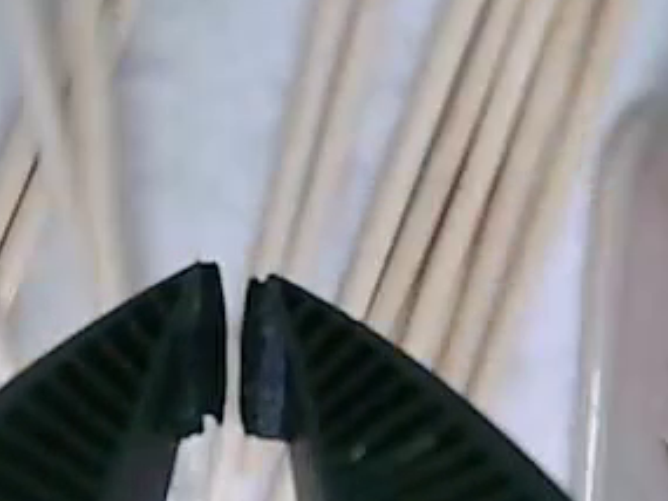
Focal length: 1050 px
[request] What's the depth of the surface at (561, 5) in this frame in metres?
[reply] 0.181
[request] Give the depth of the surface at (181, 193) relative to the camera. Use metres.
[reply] 0.186
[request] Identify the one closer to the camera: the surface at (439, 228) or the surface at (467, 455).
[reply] surface at (467, 455)
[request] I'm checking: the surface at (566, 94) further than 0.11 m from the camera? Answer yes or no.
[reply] Yes.
